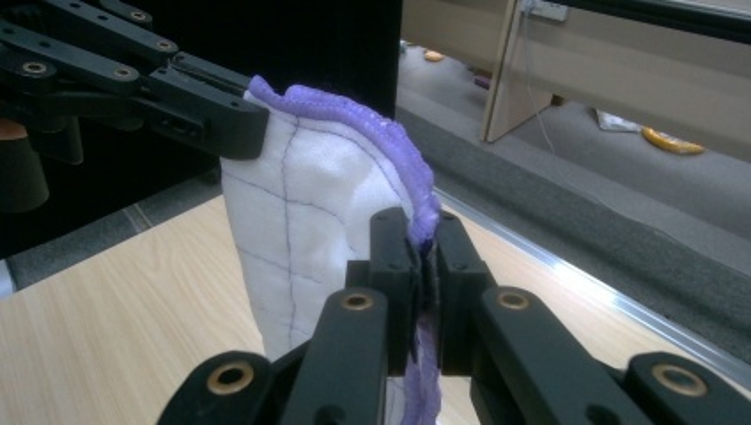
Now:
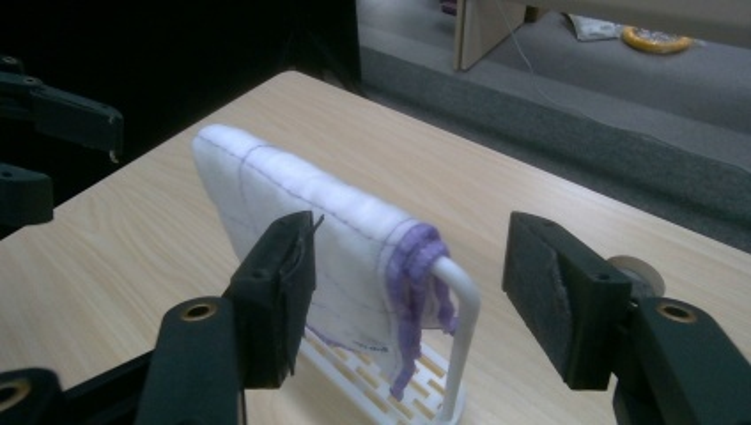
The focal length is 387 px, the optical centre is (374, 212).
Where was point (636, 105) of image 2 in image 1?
[651, 199]
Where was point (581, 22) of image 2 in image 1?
[605, 113]
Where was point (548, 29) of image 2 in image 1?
[572, 114]
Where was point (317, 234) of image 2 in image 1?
hidden
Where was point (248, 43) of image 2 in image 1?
hidden
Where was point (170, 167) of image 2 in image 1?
[227, 219]
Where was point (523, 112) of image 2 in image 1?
[541, 190]
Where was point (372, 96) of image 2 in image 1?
hidden
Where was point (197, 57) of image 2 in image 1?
hidden
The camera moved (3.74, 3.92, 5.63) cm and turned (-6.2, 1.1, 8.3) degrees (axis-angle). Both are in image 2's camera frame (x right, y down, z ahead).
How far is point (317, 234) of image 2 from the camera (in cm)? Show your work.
In image 1: hidden, so can't triangulate
Estimated depth ≈ 15.5 cm
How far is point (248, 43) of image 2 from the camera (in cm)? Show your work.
In image 1: hidden, so can't triangulate
Estimated depth ≈ 127.2 cm
